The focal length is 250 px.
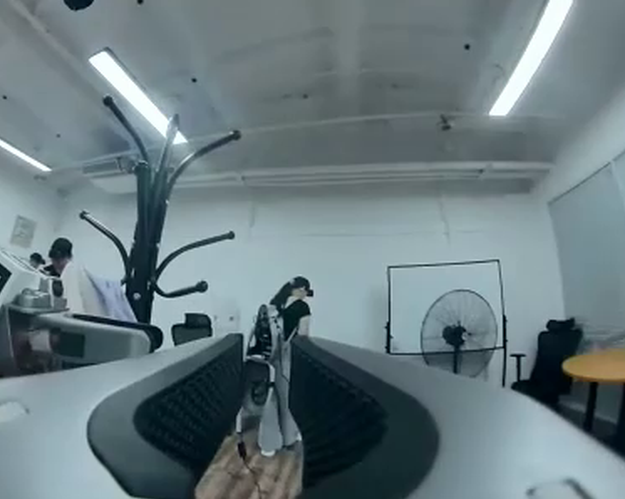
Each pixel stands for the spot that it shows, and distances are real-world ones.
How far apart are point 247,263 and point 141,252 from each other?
2774 millimetres

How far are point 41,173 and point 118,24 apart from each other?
3.606m

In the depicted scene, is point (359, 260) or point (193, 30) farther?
point (359, 260)

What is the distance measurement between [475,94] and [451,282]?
2282mm

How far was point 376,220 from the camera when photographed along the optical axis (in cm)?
309.6

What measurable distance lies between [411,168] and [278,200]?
5.473 feet

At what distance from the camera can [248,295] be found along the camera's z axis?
9.912 ft

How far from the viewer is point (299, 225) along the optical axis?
317.7 cm

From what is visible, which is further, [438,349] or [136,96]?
[438,349]

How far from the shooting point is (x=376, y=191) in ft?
10.405

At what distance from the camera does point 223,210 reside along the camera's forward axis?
3.317 metres

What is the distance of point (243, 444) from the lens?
1.942m

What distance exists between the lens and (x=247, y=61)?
2170mm

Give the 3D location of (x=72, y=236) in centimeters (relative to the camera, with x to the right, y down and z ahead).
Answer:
(-436.8, -9.6, 346.2)

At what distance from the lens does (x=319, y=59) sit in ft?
7.398

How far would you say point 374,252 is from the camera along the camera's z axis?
9.887 ft

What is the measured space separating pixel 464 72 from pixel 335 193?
2.127m

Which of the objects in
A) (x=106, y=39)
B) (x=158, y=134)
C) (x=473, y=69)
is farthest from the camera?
(x=158, y=134)

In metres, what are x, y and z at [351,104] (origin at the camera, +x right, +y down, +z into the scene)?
(0.538, -1.818, 2.934)

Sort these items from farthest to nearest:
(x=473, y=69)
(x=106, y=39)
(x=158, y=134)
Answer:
1. (x=158, y=134)
2. (x=473, y=69)
3. (x=106, y=39)

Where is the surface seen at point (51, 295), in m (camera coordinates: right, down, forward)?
(-0.245, 0.054, 0.168)

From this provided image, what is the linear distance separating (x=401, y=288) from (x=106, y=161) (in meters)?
4.044
